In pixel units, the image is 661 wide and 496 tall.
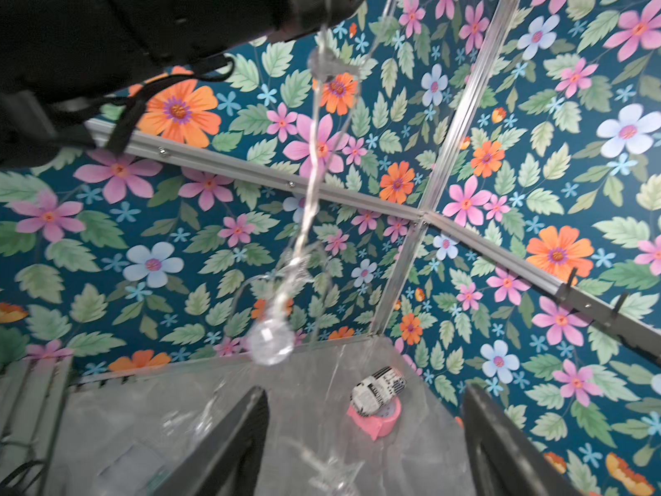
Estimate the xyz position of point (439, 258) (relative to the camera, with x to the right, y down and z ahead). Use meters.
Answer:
(0.318, 0.029, 0.772)

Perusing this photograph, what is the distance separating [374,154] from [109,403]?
2.190ft

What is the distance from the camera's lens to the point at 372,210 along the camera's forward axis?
0.71 metres

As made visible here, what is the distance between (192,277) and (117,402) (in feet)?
0.71

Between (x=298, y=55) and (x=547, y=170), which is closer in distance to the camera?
(x=298, y=55)

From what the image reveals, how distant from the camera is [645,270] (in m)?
0.42

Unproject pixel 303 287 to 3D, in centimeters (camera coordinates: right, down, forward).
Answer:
(-6.5, 9.4, 74.0)

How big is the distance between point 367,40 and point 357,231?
0.40m

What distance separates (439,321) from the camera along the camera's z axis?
76.1 cm

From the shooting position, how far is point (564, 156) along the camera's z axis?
20.80 inches

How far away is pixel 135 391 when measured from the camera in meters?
0.53

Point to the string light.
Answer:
(317, 173)

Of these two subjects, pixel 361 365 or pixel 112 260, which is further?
pixel 361 365

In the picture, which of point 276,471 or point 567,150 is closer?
point 276,471

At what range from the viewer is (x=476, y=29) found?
25.13 inches

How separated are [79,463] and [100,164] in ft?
1.28

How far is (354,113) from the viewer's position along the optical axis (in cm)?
59.3

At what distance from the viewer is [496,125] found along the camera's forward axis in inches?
25.65
